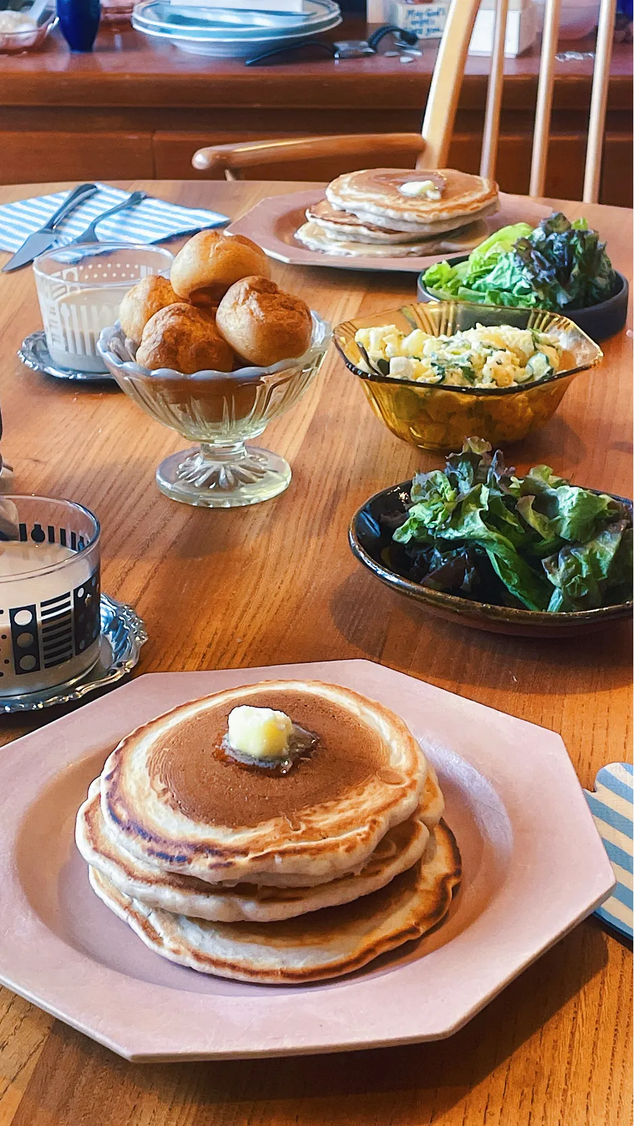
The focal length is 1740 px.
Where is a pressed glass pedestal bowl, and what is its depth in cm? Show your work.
Location: (217, 419)
Edge pixels: (111, 374), (289, 466)
Size in pixels = √((289 − 111)² + (466 − 374)²) = 200 px
Real size ≈ 10.4 cm
Distance from the camera = focal length × real size ÷ size in pixels = 1740 × 10.4 ÷ 200 = 90.5 cm
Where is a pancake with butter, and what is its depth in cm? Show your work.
Location: (302, 933)
Edge pixels: (150, 947), (450, 900)
Size in pixels = √((450 − 150)² + (947 − 900)²) = 304 px
Real size ≈ 11.1 cm
Distance from the camera = focal length × real size ÷ size in pixels = 1740 × 11.1 ÷ 304 = 63.5 cm
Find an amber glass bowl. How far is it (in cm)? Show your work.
Location: (466, 404)
Edge pixels: (360, 379), (599, 362)
Size in pixels = √((599 − 360)² + (379 − 362)²) = 240 px
Real size ≈ 13.0 cm
Distance from the camera = focal length × real size ÷ size in pixels = 1740 × 13.0 ÷ 240 = 94.2 cm
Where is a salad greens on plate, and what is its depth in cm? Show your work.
Location: (531, 268)
Edge pixels: (423, 279), (610, 261)
Size in pixels = √((610 − 423)² + (279 − 261)²) = 188 px
Real size ≈ 11.7 cm
Distance from the camera = focal length × real size ÷ size in pixels = 1740 × 11.7 ÷ 188 = 108.3 cm
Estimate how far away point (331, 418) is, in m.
1.026
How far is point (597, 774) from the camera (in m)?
0.718
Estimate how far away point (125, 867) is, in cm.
63.7
